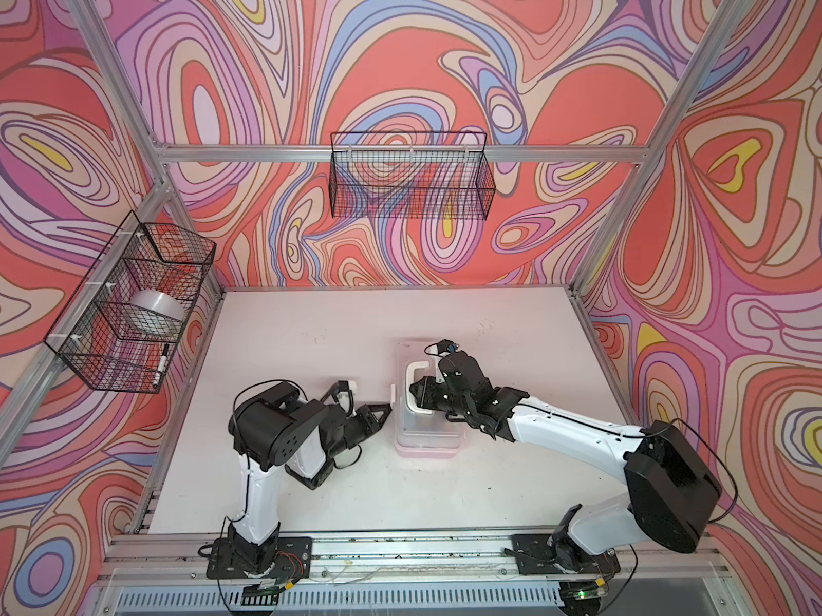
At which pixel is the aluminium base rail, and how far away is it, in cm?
(367, 571), 73.6 cm
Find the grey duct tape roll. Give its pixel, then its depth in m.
(163, 303), 0.751 m
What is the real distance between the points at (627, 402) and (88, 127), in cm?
140.6
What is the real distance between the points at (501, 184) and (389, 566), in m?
0.949
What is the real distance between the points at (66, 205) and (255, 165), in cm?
42.6
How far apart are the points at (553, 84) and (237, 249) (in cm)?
93.7
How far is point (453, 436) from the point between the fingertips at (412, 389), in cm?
13.6
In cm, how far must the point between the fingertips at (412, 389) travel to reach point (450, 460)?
18.9
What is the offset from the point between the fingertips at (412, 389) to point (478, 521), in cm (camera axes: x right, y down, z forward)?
13.4, 26.8, -6.6
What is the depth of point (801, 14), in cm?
61.0
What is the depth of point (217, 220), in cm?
108.2
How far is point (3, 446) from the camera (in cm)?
53.4
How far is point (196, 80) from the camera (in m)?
0.820
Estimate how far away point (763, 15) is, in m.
0.675
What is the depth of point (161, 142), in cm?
90.1
